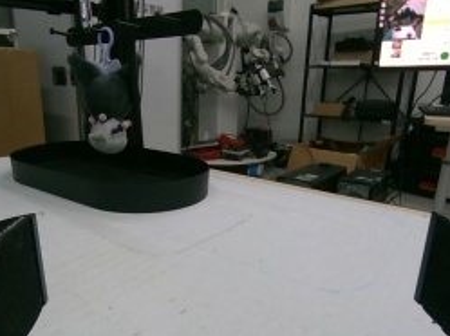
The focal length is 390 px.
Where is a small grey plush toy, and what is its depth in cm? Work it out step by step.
Pixel: (102, 82)
Opposite edges: (98, 65), (107, 153)
Size in the image = √((107 - 98)² + (153 - 65)²) = 88 px
Real size ≈ 11.0 cm
Depth = focal length × real size / size in the image = 390 × 11.0 / 88 = 48.8 cm
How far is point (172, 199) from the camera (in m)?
0.40
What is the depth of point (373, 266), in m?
0.29
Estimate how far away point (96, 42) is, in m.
0.50
